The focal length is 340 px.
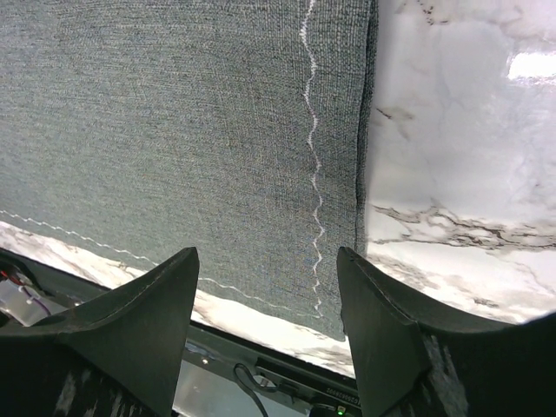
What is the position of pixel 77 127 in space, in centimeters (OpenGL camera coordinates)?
(-13.2, 5.4, -22.0)

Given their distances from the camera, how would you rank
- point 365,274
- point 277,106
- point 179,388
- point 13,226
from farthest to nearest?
1. point 179,388
2. point 13,226
3. point 277,106
4. point 365,274

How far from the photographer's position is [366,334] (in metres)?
0.101

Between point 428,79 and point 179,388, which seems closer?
point 428,79

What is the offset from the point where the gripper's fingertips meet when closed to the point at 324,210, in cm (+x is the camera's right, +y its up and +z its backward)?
(2.9, 1.9, -3.2)

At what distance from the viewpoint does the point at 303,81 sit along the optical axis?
0.137m

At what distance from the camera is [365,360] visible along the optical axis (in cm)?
10.3

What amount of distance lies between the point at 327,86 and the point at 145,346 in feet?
0.363

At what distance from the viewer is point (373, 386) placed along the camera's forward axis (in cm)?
9.5

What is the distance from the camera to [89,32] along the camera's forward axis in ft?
0.540

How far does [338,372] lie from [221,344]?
5.63 inches

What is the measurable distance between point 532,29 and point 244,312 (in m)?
0.272

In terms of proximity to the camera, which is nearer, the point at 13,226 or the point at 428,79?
the point at 428,79

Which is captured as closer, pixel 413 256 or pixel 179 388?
pixel 413 256

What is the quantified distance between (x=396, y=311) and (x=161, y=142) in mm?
163

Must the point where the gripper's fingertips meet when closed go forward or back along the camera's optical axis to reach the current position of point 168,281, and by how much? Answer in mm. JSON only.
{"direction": "back", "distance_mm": 39}

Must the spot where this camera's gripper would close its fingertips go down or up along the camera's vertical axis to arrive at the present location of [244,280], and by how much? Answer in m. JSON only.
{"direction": "down", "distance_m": 0.034}

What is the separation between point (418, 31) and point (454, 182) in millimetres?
62

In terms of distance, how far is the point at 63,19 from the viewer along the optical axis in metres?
0.166

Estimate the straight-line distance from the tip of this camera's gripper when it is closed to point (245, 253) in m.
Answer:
0.090

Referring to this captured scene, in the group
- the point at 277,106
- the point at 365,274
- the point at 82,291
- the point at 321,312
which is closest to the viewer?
the point at 365,274

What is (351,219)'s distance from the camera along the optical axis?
17.7 cm

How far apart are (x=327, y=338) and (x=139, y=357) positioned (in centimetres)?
20.9

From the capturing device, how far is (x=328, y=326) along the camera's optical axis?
25.6 centimetres

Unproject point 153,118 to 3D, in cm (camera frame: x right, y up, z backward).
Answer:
(-7.0, 5.0, -18.6)

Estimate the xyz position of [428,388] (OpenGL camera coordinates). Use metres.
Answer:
(0.027, -0.033, -0.062)

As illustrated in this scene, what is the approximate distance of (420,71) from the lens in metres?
0.118
